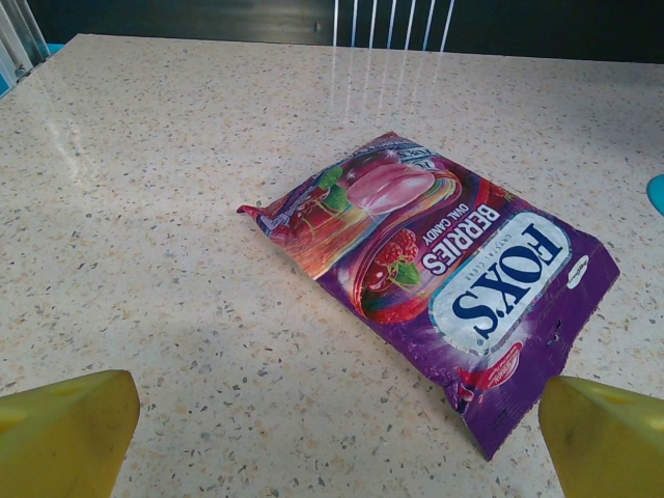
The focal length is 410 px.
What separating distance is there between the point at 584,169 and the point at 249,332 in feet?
0.85

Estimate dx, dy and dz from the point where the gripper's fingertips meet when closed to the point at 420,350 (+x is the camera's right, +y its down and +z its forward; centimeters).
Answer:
(3.5, 0.7, 7.1)

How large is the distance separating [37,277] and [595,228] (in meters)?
0.32

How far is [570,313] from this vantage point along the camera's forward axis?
19.0 centimetres

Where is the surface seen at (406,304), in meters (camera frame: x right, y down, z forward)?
(0.032, 0.024, 0.173)

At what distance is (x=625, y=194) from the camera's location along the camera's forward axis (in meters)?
0.27

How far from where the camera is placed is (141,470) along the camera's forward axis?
148mm

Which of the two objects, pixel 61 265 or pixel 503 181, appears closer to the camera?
pixel 61 265

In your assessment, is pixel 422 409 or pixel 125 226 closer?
pixel 422 409

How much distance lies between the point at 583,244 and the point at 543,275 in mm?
41

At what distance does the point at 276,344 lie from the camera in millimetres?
185

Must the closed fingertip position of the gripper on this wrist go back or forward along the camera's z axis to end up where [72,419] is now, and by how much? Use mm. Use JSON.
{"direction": "back", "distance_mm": 20}

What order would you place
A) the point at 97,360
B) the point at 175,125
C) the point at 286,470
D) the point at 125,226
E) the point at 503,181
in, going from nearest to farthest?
the point at 286,470
the point at 97,360
the point at 125,226
the point at 503,181
the point at 175,125

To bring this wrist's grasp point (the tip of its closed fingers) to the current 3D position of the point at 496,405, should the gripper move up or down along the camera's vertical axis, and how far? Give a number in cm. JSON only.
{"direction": "down", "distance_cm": 2.7}

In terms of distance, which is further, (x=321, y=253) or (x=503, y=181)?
(x=503, y=181)

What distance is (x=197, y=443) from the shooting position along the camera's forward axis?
6.11 inches

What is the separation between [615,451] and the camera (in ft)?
0.23

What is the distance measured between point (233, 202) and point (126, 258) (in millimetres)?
69

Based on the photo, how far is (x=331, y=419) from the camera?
164 millimetres

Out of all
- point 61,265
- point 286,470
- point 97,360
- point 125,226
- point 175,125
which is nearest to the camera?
point 286,470

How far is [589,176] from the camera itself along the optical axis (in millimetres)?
281

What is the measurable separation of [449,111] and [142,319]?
278 mm

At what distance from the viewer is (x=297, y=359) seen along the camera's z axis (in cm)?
18.1

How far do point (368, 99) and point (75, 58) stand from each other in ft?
0.92

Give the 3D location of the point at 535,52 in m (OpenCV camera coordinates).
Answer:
(0.214, -0.206, 0.420)

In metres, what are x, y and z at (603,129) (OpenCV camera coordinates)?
(0.221, -0.097, 0.325)

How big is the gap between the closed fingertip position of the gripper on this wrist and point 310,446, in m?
0.08
